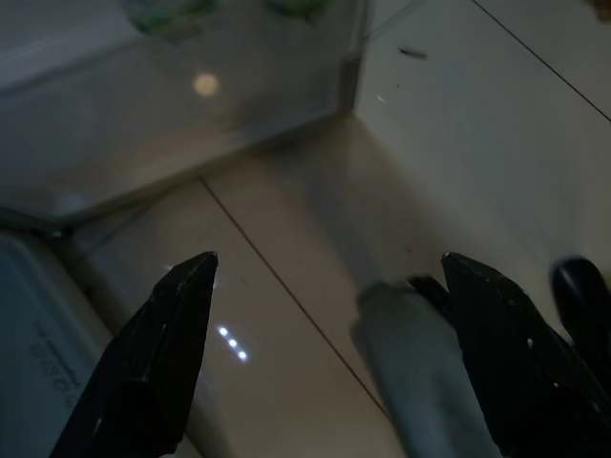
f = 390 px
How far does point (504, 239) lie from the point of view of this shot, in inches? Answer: 23.5 in
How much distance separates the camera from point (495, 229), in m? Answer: 0.599 m
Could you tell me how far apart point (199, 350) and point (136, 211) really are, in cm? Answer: 58.3 cm
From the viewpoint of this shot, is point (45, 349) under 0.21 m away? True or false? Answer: false
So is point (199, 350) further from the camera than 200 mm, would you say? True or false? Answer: false
